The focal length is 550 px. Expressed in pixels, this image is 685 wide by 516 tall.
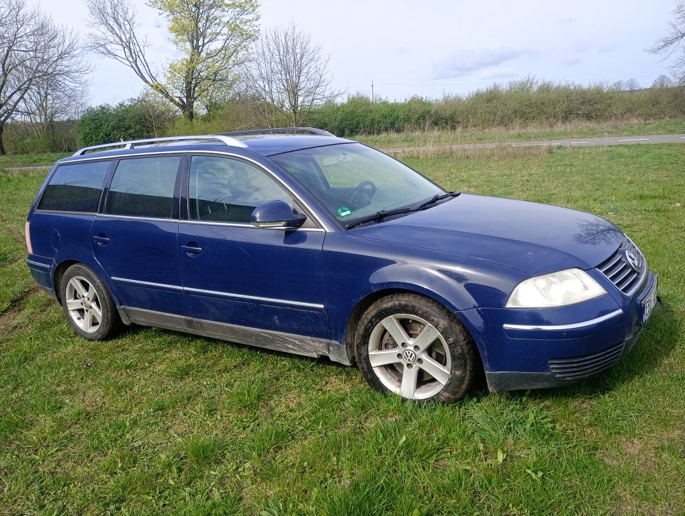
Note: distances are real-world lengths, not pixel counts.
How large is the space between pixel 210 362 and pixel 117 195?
1650mm

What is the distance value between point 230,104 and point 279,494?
977 inches

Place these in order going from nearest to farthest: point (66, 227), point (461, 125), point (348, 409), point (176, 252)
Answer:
point (348, 409), point (176, 252), point (66, 227), point (461, 125)

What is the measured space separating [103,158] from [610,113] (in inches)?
1324

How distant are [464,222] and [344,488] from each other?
181 cm

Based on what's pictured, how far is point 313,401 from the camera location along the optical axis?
3533 mm

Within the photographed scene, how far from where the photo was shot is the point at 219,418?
3.50 meters

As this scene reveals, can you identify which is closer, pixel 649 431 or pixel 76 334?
pixel 649 431

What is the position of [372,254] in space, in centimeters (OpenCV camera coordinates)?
(18, -2, 332)

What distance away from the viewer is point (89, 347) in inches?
193

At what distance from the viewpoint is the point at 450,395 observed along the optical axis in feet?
10.5

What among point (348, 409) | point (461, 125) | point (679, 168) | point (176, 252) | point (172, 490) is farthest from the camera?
point (461, 125)

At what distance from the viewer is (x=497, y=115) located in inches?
1266

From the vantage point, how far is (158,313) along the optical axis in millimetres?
4473

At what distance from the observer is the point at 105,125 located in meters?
34.6

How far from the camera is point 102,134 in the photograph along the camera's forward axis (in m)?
34.9

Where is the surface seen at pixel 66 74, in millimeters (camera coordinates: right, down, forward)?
(-18617, -12404, 37188)

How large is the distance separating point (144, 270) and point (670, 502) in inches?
148

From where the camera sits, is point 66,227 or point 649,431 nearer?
point 649,431

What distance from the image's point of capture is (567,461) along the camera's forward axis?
8.90 feet

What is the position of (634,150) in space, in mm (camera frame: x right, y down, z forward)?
(8478, -3112, 16000)

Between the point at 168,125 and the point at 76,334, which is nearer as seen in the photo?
the point at 76,334

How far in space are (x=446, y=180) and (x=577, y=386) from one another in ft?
33.7
